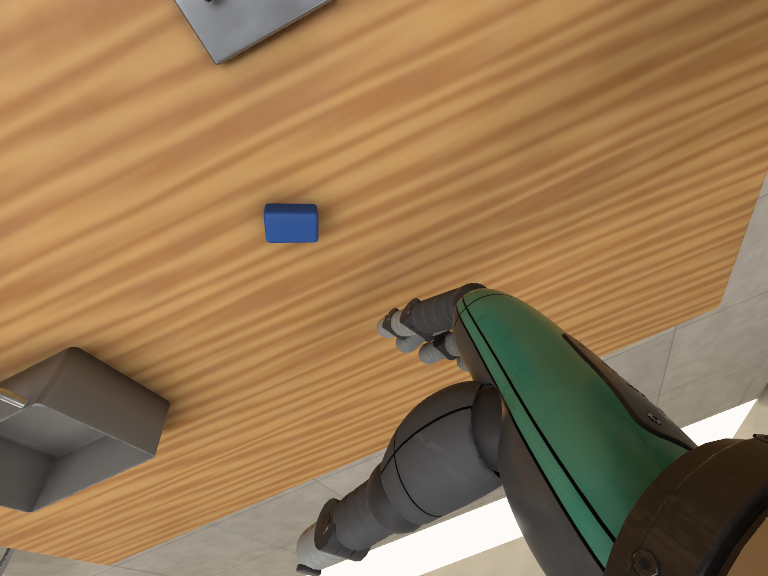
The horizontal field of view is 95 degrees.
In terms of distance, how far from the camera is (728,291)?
2.174m

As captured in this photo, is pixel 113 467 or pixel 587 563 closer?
pixel 587 563

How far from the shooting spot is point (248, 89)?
29.1 cm

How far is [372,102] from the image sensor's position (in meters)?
0.317

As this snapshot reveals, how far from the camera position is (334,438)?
25.73 inches

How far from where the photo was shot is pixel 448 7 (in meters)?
0.285

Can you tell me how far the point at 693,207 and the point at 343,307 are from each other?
495mm

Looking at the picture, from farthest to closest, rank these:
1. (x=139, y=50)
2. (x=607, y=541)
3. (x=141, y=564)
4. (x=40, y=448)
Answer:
(x=141, y=564), (x=40, y=448), (x=139, y=50), (x=607, y=541)

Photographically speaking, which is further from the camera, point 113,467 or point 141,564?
point 141,564

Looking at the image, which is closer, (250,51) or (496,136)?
(250,51)

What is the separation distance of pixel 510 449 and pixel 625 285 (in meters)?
0.591

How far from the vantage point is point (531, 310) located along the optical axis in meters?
0.119

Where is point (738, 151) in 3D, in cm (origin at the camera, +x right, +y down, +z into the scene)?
(44.1, -17.0, 43.6)

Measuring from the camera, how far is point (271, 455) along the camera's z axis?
0.645m

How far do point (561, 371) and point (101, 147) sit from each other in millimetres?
376

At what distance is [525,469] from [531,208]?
40.3cm

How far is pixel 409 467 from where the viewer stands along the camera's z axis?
0.099 m

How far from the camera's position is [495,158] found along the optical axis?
375mm

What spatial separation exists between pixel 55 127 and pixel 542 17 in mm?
413

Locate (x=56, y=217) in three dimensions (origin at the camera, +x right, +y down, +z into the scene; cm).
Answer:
(-30.0, -6.4, 32.1)

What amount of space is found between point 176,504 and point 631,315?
91.5 centimetres

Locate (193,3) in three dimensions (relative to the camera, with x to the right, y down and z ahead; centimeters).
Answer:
(-13.3, -19.9, 24.5)

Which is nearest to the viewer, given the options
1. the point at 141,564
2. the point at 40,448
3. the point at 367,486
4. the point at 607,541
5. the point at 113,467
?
the point at 607,541
